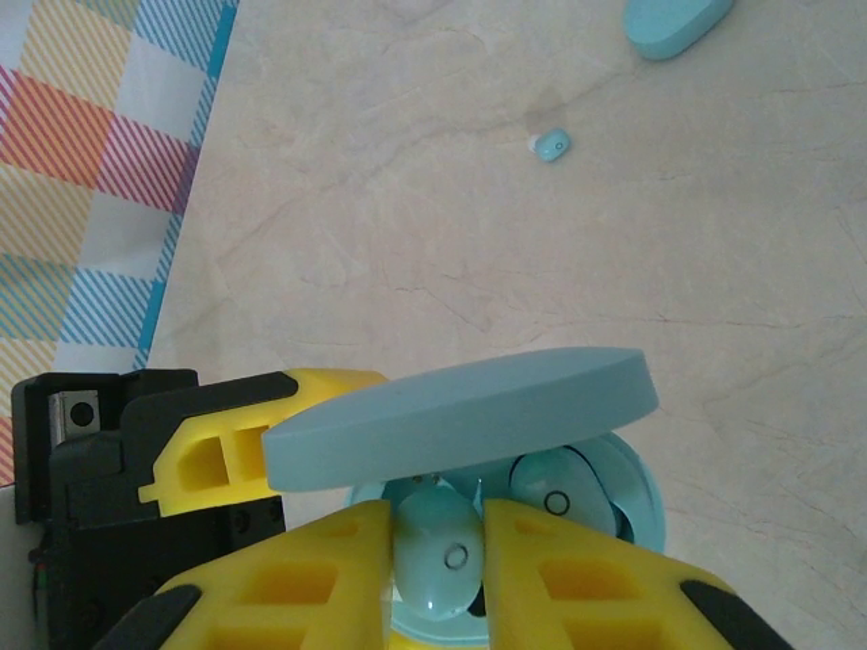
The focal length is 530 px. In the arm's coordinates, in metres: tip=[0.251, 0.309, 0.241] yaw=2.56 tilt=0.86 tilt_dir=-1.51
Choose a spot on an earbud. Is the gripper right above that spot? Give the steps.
Earbud: at (436, 558)
Going straight down, the gripper lands at: (435, 527)
Offset right in the picture ≈ 0.004 m
Offset up in the picture ≈ -0.004 m
Picture right, in the arm's axes = (cos(yaw), sin(yaw)) = (cos(2.56), sin(2.56)) = (-0.836, 0.549)
Picture up, in the arm's axes = (-sin(yaw), cos(yaw)) = (-0.549, -0.836)
Move = offset right × picture right + offset up × picture up = 0.004 × (-0.836, 0.549) + (-0.004) × (-0.549, -0.836) = (-0.001, 0.006) m
Target = tip + move = (0.251, 0.309) + (-0.001, 0.006) = (0.250, 0.315) m
Distance to move = √((-0.001)² + 0.006²) = 0.006 m
Lined up (within 0.02 m)? 0.006 < 0.02, so yes
